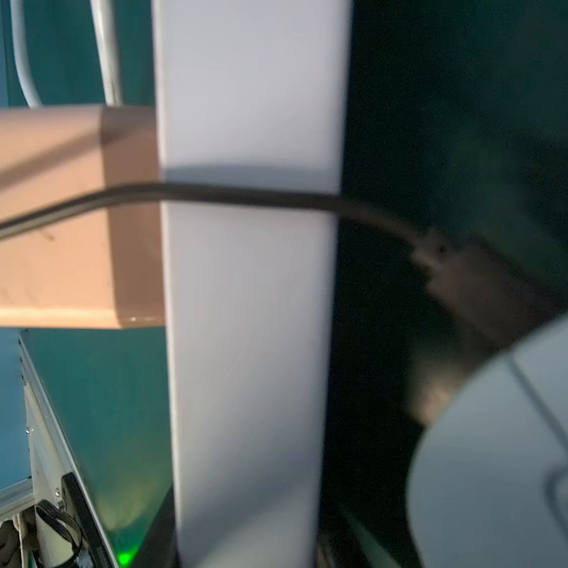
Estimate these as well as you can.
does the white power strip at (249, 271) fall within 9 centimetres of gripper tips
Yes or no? Yes.
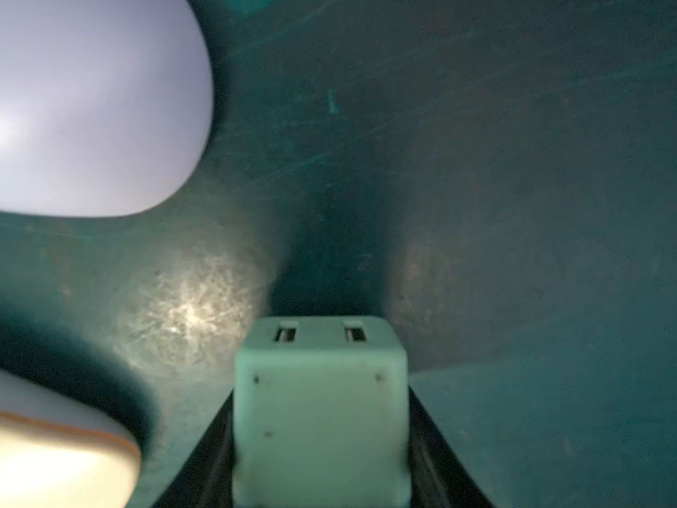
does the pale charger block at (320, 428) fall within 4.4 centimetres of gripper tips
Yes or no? Yes.
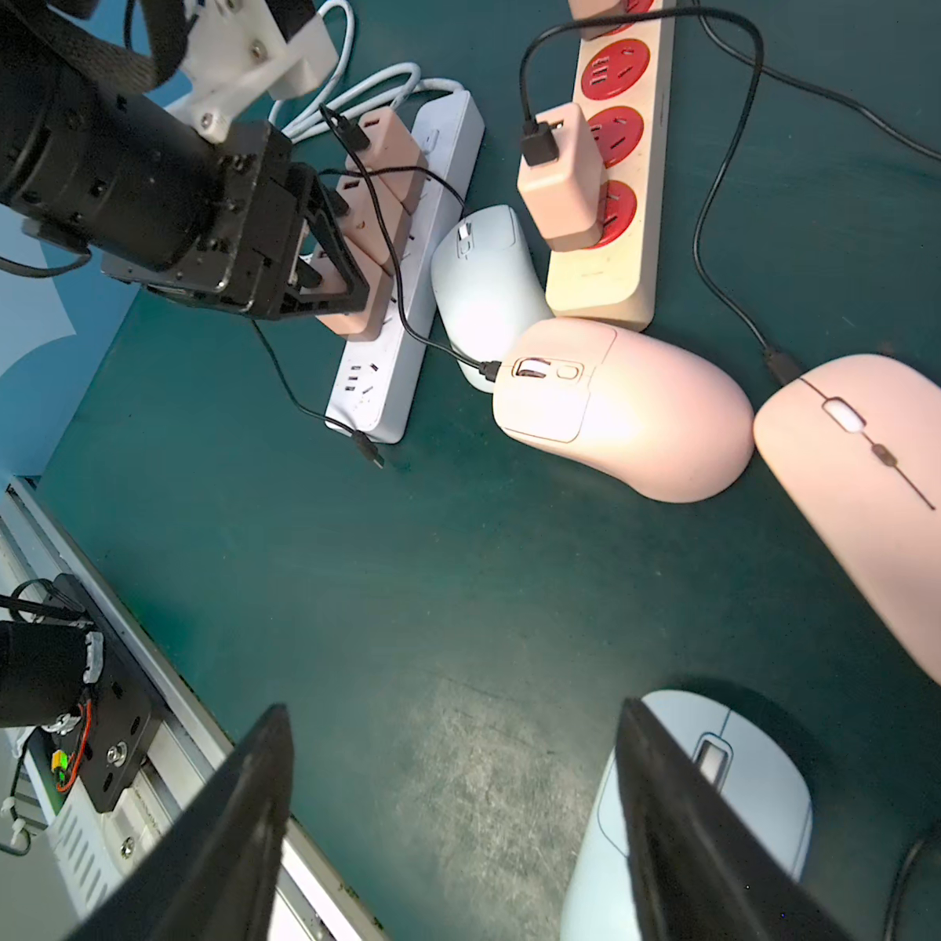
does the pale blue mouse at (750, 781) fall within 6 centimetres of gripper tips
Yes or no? No.
